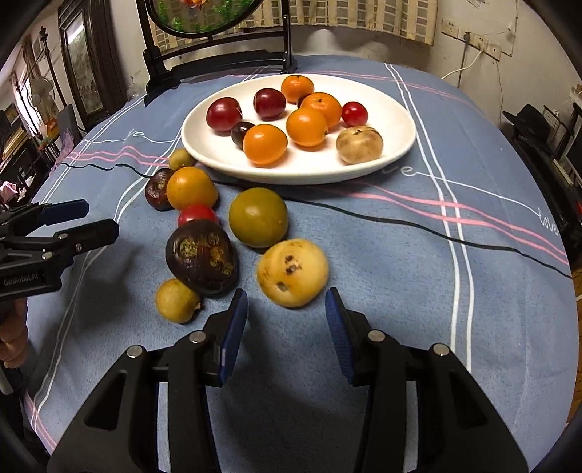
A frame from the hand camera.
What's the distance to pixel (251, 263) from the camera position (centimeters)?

14.5 centimeters

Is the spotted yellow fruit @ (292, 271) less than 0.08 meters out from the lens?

no

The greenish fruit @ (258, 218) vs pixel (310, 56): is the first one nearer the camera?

yes

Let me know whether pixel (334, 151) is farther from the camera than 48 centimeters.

no

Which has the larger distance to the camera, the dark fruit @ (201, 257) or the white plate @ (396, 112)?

the white plate

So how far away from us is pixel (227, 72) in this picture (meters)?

0.417 meters

